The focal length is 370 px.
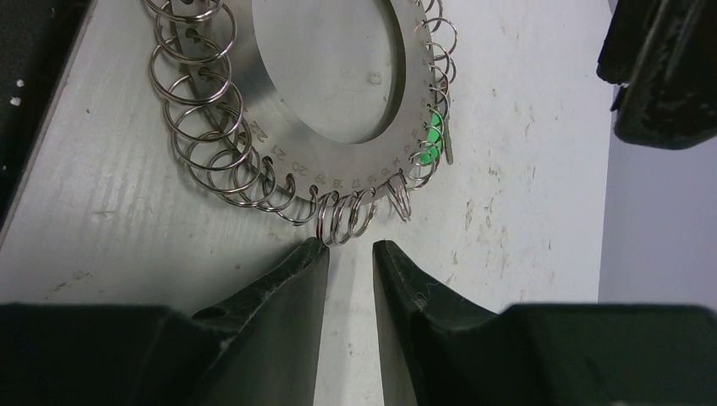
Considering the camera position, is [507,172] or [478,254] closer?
[478,254]

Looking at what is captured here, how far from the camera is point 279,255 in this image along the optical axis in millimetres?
141

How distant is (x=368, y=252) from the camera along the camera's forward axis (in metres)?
0.178

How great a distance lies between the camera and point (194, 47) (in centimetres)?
11.4

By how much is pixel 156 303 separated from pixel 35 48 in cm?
7.3

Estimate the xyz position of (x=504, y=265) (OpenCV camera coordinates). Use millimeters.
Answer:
(122, 52, 302)

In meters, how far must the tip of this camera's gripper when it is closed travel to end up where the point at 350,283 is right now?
0.027

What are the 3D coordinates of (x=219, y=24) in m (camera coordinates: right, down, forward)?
(-0.044, -0.057, 0.118)

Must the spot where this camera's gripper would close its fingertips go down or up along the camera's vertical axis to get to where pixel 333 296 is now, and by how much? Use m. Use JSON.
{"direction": "down", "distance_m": 0.023}

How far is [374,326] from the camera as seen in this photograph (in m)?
0.182

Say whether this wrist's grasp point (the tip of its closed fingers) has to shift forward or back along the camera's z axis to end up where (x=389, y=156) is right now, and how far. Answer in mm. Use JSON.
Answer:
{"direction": "forward", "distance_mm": 28}

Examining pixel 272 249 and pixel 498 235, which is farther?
pixel 498 235

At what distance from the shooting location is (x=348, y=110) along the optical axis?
167 millimetres

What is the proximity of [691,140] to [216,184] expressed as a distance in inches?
4.78

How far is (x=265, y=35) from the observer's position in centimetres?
13.5

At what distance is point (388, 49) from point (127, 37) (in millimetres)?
122

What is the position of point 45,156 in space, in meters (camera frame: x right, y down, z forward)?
(-0.077, -0.011, 0.090)

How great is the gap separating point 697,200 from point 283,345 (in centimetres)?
73.6

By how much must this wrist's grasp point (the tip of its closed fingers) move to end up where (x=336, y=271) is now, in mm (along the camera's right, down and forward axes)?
(-6, 12, 13)

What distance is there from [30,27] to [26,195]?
1.60 inches

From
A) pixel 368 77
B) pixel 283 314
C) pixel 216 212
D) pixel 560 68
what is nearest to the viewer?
pixel 283 314

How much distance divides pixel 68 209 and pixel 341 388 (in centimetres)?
12.9

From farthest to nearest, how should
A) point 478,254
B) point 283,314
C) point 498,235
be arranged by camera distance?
point 498,235 → point 478,254 → point 283,314

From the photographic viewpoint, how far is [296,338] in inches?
3.32

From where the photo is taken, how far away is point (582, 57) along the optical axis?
48.7cm

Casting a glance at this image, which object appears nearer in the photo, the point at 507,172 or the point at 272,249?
the point at 272,249

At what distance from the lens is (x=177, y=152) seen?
112mm
